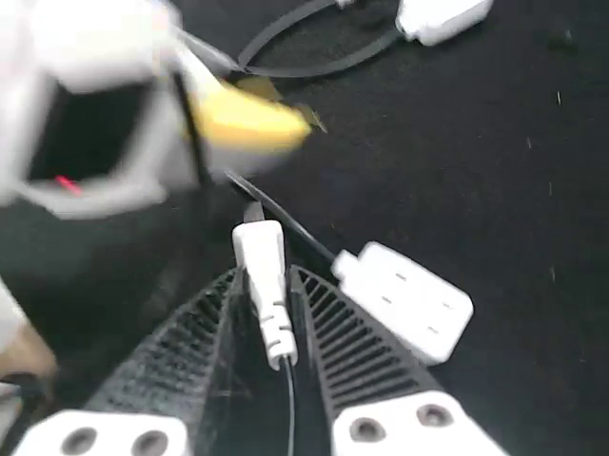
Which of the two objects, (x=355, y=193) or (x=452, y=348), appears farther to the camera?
(x=355, y=193)

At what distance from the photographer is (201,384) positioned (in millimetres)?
85

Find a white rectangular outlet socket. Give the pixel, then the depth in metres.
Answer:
(404,299), 0.176 metres

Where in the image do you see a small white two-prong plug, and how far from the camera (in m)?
(259, 249), 0.129 m

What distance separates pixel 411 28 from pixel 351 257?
0.156 metres

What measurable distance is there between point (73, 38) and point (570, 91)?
25.8cm

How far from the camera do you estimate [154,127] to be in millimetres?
103

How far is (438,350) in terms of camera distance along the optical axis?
16.8cm

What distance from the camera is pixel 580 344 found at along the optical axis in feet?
0.610

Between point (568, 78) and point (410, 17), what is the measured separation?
9.8 cm

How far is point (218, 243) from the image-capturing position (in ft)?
0.670

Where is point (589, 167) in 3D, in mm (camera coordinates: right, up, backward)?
(150, 28, -224)

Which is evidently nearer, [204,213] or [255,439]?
[255,439]

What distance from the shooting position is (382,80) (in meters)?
0.249

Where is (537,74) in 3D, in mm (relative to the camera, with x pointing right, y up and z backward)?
(138, 85, -252)

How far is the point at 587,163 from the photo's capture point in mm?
225

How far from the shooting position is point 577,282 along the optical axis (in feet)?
0.649

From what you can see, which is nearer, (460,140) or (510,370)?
(510,370)

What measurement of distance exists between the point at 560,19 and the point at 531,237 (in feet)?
0.523
